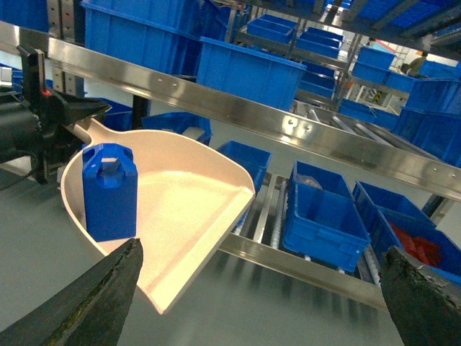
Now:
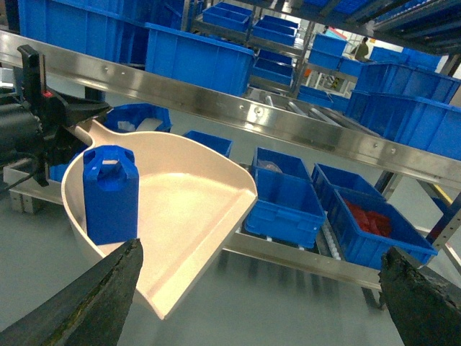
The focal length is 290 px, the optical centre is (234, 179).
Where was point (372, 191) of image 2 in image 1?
[419, 215]
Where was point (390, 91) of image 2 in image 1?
[449, 111]
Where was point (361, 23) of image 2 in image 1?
[416, 37]
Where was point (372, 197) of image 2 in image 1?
[418, 221]
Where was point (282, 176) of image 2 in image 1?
[322, 192]
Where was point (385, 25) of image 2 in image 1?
[445, 40]
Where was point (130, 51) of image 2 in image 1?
[182, 63]
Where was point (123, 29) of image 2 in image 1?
[178, 43]
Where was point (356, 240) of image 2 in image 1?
hidden
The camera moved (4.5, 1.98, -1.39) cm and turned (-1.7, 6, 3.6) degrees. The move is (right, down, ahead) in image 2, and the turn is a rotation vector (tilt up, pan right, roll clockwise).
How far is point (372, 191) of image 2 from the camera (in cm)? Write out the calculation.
Same point in image 1: (419, 215)
Lens distortion: small
Corrected for the turn = (419, 215) rotated by (1.7, -6, -3.6) degrees = (380, 194)
Disparity in x = 380 − 372 = 8 px, too small to triangulate
Estimated depth ≈ 176.3 cm
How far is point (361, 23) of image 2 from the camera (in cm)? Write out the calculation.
Same point in image 1: (416, 37)
Lens distortion: small
Corrected for the turn = (416, 37) rotated by (1.7, -6, -3.6) degrees = (370, 25)
Disparity in x = 370 − 361 = 9 px, too small to triangulate
Estimated depth ≈ 157.7 cm
